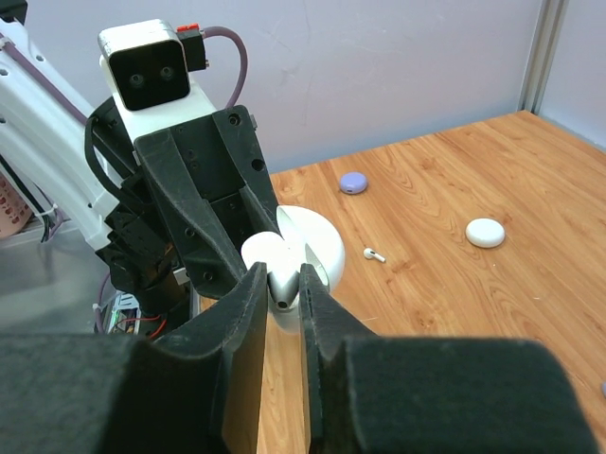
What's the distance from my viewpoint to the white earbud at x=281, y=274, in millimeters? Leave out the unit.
143
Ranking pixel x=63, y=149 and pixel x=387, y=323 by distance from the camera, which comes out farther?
pixel x=387, y=323
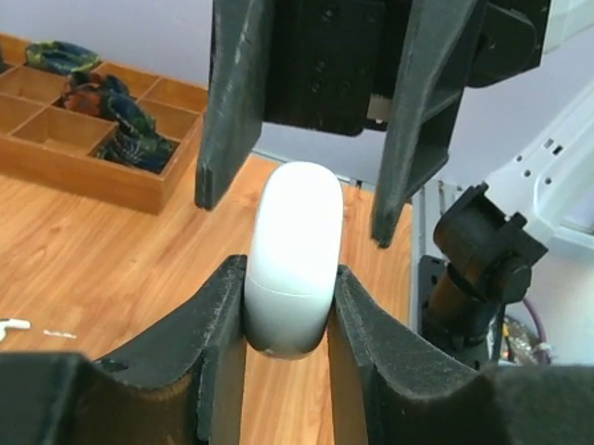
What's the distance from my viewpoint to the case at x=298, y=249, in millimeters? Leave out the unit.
115
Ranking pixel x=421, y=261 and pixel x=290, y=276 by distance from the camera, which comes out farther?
pixel x=421, y=261
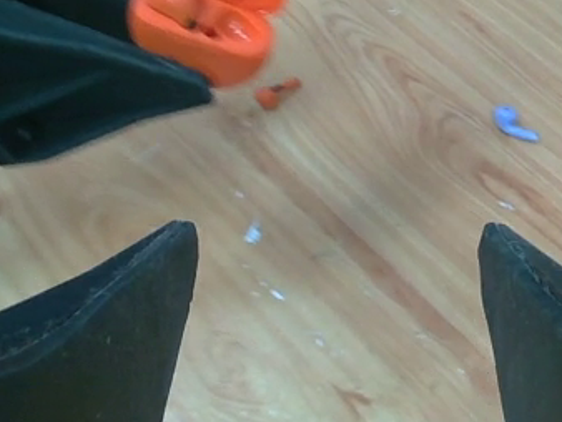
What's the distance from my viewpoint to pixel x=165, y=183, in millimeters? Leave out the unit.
434
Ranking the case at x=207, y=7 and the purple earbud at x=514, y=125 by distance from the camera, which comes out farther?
purple earbud
